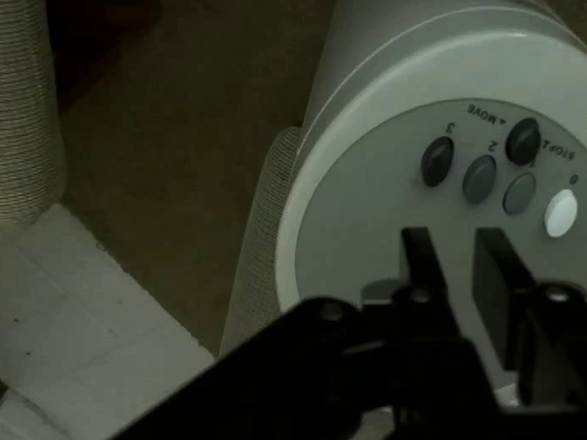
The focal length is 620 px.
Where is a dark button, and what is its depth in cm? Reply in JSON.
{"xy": [438, 161], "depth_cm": 22.5}
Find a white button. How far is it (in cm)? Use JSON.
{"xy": [560, 214], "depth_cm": 23.6}
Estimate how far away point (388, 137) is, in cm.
22.8
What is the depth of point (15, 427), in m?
1.370
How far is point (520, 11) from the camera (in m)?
0.246
